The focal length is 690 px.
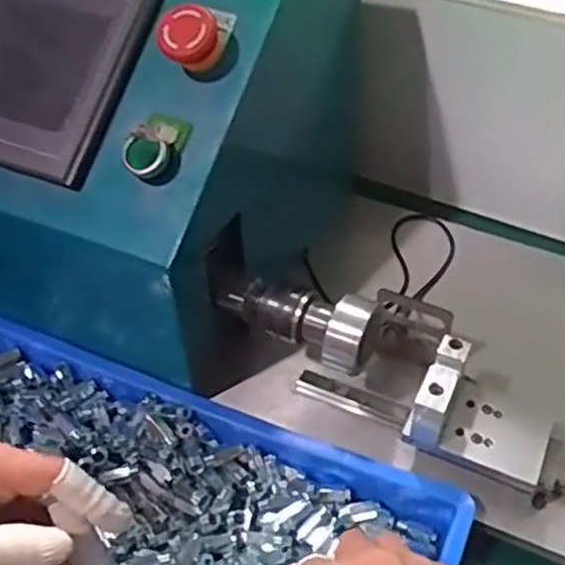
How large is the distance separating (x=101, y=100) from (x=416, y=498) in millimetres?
332

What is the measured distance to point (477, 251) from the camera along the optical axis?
0.63m

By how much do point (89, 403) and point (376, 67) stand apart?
0.41 meters

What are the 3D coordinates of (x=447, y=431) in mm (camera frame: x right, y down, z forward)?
(112, 100, 460)

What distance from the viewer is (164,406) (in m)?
0.51

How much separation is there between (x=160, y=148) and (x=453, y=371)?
0.778ft

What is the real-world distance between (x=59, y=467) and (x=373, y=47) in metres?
0.46

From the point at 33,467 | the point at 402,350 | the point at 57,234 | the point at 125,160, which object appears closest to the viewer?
the point at 33,467

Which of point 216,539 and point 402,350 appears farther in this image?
point 402,350

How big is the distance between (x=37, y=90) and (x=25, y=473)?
0.29 meters

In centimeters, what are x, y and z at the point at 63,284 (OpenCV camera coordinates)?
(-16.6, 0.1, 55.7)

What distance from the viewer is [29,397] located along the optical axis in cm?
54.2

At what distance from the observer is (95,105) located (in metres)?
0.46

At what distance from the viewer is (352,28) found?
610mm

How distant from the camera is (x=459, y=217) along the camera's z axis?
0.71 meters

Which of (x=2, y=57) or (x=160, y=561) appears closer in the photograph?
(x=160, y=561)

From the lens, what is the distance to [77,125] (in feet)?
1.49

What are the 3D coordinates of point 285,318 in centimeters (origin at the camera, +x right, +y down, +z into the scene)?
(0.4, 2.4, 47.8)

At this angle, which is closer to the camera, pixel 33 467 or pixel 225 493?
pixel 33 467

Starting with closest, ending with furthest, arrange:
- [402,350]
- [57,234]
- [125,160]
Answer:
[125,160] < [57,234] < [402,350]

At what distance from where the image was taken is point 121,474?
1.618ft

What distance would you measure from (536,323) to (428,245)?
126 mm

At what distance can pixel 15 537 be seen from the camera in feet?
1.23
